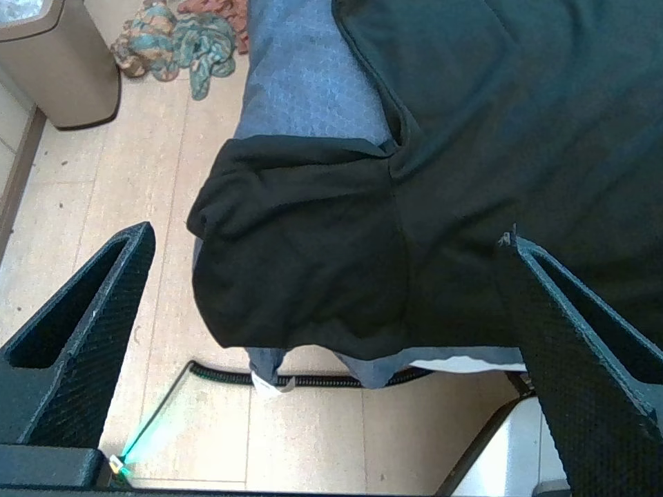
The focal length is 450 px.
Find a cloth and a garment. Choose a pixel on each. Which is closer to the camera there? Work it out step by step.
Cloth: pixel (166, 42), depth: about 122.0 cm
Garment: pixel (556, 99), depth: about 28.3 cm
Compare the depths: 28.3 < 122.0
Closer: garment
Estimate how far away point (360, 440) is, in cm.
81.7
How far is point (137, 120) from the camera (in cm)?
115.4
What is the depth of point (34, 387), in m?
0.074
